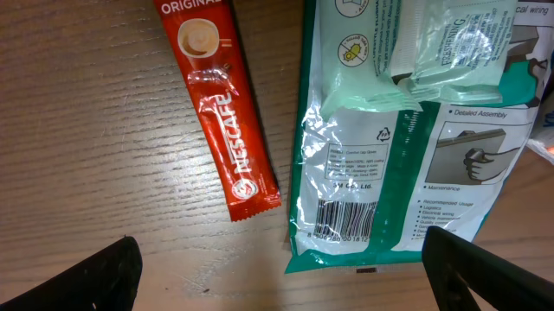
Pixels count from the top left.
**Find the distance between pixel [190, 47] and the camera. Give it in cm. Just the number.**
12.3

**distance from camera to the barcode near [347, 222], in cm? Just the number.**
17.6

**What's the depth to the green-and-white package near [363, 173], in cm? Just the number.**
16.1

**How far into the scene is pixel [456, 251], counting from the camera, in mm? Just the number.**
75

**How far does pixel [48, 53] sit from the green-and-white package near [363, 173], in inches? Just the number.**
6.6

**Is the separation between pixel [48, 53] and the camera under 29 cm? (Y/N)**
Y.

